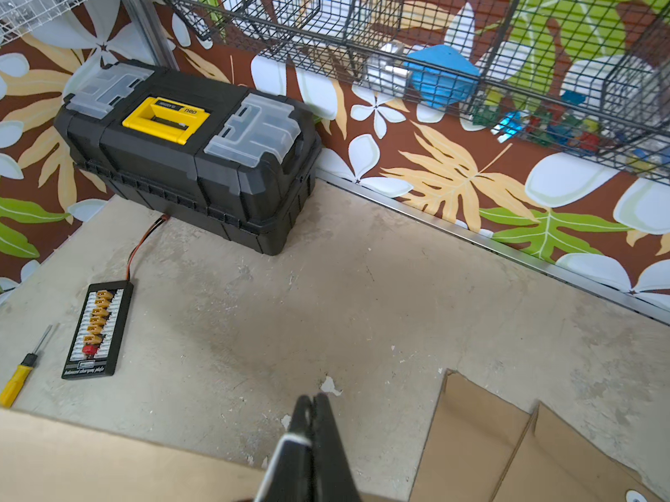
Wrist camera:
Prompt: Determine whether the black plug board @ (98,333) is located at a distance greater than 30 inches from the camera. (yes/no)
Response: no

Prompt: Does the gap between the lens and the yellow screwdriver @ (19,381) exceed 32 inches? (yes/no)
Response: no

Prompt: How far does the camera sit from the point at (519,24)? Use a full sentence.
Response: The distance from the camera to the point at (519,24) is 12.8 inches.

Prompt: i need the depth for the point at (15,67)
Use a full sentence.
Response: Along the camera's viewing axis, the point at (15,67) is 15.3 inches out.

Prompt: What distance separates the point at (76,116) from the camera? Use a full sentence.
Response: Relative to the camera, the point at (76,116) sits at a depth of 15.8 inches.

